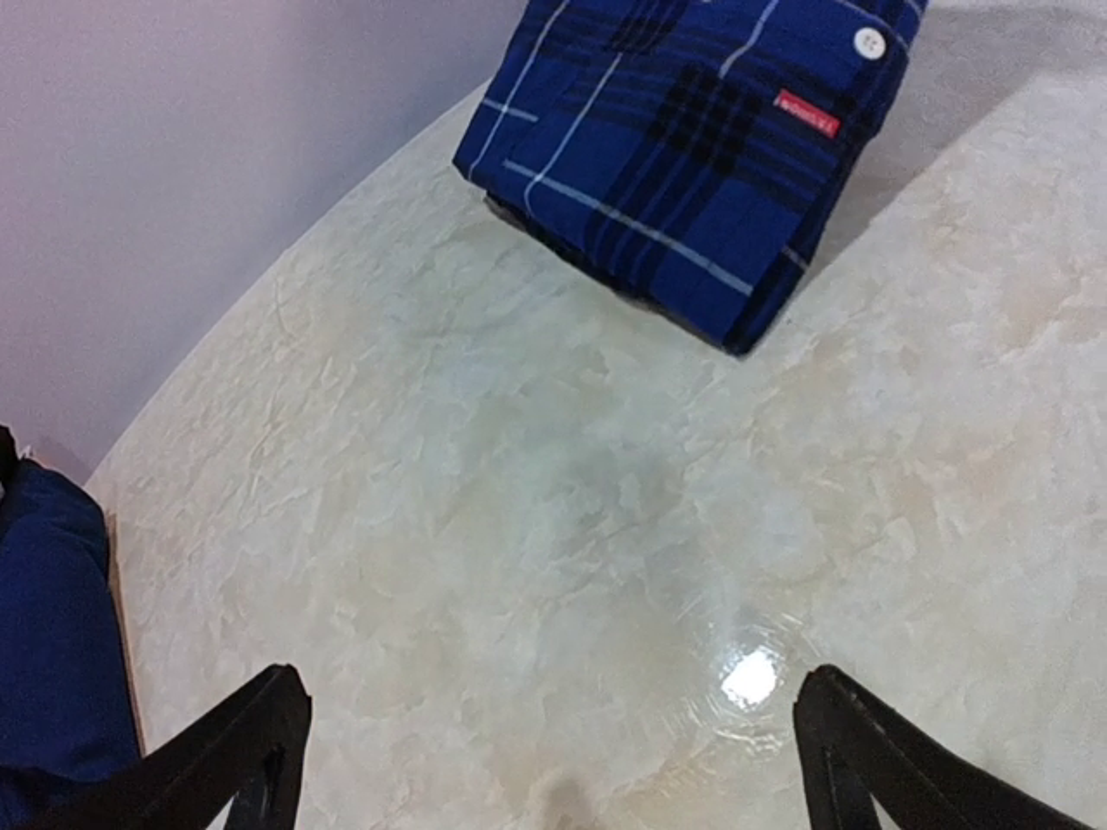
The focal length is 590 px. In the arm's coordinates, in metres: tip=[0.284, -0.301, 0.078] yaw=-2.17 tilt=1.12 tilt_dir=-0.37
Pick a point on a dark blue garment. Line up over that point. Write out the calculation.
Dark blue garment: pixel (675, 142)
Where the gripper would land: (662, 736)
Error right in the image ≈ 0.042 m
Error up in the image ≈ 0.195 m
Image right, in the arm's axes = (cos(yaw), sin(yaw)) = (cos(-2.17), sin(-2.17)) = (-0.564, -0.826)
Image up, in the arm's axes = (-sin(yaw), cos(yaw)) = (0.826, -0.564)
Move = error right · image right + error up · image up = 0.042 · (-0.564, -0.826) + 0.195 · (0.826, -0.564) = (0.137, -0.145) m
New position = tip + move = (0.284, -0.301) + (0.137, -0.145) = (0.421, -0.446) m
Distance to move = √(0.137² + (-0.145)²) = 0.199 m
Lined up before the move (within 0.02 m)? 0.199 ≥ 0.02, so no
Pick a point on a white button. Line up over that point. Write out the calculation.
White button: pixel (870, 44)
Where the gripper would land: (662, 736)
Error right in the image ≈ 0.127 m
Error up in the image ≈ 0.191 m
Image right, in the arm's axes = (cos(yaw), sin(yaw)) = (cos(-2.17), sin(-2.17)) = (-0.564, -0.826)
Image up, in the arm's axes = (-sin(yaw), cos(yaw)) = (0.826, -0.564)
Move = error right · image right + error up · image up = 0.127 · (-0.564, -0.826) + 0.191 · (0.826, -0.564) = (0.086, -0.213) m
New position = tip + move = (0.284, -0.301) + (0.086, -0.213) = (0.370, -0.514) m
Distance to move = √(0.086² + (-0.213)²) = 0.230 m
Lined up before the move (within 0.02 m)? 0.230 ≥ 0.02, so no
